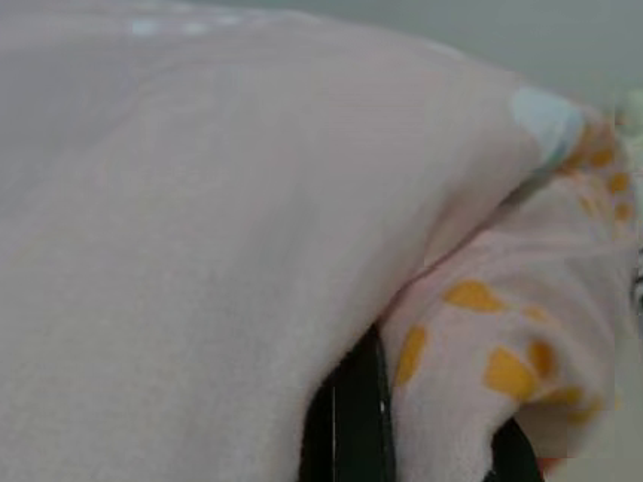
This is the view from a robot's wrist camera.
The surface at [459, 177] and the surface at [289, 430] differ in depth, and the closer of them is the surface at [289, 430].
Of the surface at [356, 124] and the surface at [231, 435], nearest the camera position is the surface at [231, 435].
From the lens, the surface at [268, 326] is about 0.072 meters away.
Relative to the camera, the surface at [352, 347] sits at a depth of 0.075 meters.
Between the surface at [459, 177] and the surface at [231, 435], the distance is 0.057 meters.
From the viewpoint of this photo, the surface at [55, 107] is 0.120 meters away.
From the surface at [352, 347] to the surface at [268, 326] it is 0.011 meters.
